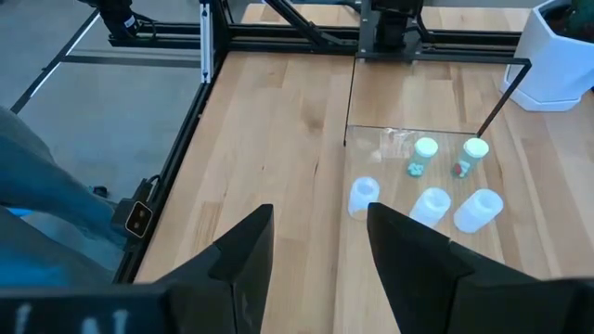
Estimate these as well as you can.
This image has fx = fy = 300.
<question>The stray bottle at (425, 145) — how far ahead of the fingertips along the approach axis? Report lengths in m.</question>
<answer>0.270 metres more.</answer>
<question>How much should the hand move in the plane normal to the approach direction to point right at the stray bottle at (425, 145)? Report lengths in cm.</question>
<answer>The gripper should go 15.1 centimetres to the right and 5.4 centimetres down.</answer>
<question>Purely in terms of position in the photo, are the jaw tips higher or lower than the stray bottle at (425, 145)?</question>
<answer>In the photo, the jaw tips appear lower than the stray bottle at (425, 145).</answer>
